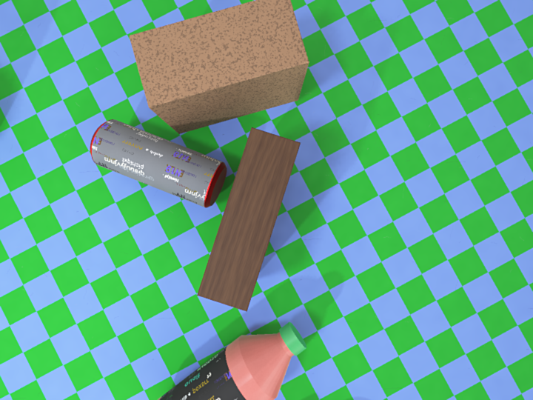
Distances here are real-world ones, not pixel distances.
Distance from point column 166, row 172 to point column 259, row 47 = 146 millimeters
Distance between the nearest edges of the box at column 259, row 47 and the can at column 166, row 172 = 14 millimeters
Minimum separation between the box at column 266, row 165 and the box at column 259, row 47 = 46 millimeters
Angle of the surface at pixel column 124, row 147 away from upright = 87°
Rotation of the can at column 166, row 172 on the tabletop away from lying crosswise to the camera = 22°
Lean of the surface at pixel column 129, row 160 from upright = 71°
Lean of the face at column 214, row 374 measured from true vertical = 37°
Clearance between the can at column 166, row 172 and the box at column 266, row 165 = 23 millimeters
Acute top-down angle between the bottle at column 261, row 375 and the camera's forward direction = 54°
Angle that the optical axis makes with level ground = 88°
